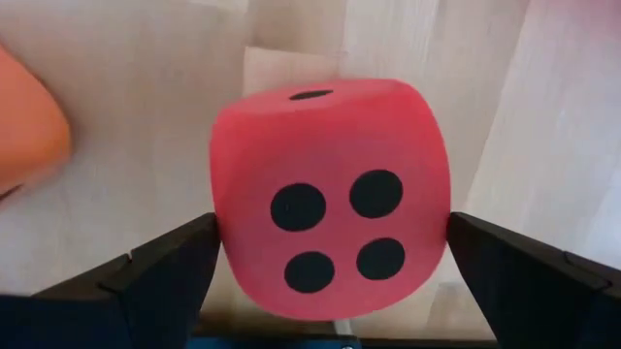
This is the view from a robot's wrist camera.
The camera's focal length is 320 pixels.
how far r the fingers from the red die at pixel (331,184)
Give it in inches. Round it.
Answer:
1 in
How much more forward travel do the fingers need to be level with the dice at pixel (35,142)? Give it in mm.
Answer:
35 mm
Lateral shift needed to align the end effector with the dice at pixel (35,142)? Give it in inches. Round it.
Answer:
Left: 5 in
